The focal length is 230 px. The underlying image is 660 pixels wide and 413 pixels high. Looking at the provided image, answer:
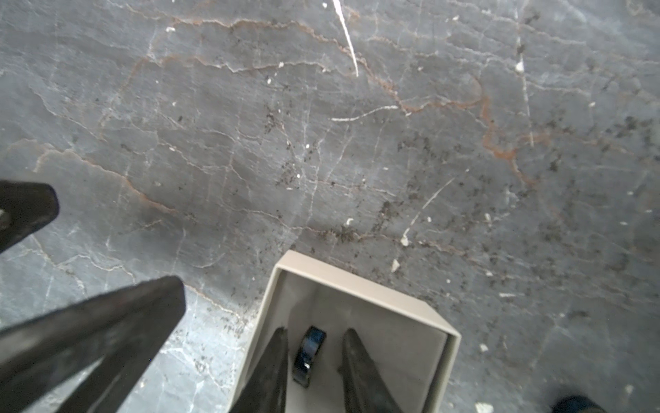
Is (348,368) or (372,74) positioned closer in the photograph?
(348,368)

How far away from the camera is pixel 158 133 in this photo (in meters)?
0.12

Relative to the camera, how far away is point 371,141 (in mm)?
114

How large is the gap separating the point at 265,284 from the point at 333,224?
4.4 centimetres

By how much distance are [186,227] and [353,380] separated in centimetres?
10.1

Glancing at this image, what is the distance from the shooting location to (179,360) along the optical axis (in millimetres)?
120

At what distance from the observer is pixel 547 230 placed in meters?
0.11

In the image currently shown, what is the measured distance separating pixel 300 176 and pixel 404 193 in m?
0.05

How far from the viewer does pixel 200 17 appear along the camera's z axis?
0.12 meters

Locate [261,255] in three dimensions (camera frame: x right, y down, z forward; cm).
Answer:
(-2.9, 2.3, 11.7)

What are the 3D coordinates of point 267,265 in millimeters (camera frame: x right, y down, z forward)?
(-25, 28, 117)

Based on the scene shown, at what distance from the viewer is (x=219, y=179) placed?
11.9cm

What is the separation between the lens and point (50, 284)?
0.409 feet

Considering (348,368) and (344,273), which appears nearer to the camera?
(348,368)

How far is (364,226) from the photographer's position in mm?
114

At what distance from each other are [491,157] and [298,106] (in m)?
0.10

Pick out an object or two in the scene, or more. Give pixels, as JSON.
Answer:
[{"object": "small ring", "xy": [308, 353]}, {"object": "open box", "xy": [356, 283]}]
